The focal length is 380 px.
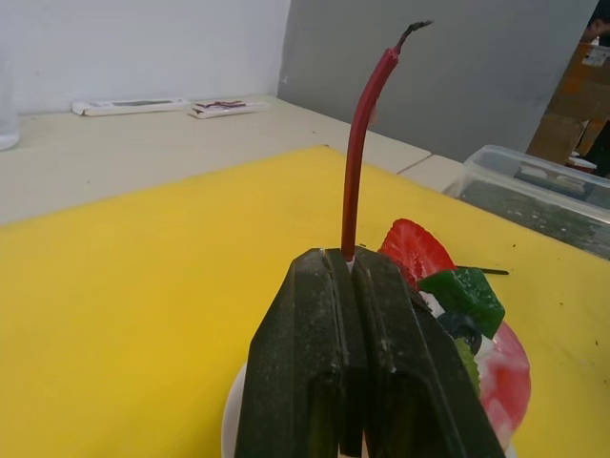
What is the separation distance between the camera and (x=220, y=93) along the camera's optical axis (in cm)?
73.9

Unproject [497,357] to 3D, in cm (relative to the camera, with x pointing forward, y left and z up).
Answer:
(11.5, -5.8, -4.0)

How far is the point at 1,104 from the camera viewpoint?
1.198ft

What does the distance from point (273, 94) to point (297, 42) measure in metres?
0.127

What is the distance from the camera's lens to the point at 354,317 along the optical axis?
64 mm

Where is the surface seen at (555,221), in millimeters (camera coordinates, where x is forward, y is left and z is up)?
(386, -257, 7)

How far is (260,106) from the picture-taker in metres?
0.708

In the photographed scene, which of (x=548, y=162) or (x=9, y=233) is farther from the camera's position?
(x=548, y=162)

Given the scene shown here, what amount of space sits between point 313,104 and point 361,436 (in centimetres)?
84.5

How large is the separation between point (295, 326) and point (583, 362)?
0.249m

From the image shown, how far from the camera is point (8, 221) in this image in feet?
0.862

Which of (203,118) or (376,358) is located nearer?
(376,358)

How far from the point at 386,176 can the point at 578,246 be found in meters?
0.212

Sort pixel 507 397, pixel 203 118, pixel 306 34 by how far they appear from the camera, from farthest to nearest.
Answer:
pixel 306 34 → pixel 203 118 → pixel 507 397

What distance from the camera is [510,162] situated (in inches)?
19.99

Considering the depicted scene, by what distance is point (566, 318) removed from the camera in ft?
0.869

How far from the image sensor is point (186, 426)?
151 millimetres

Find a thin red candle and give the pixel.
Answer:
(357, 143)
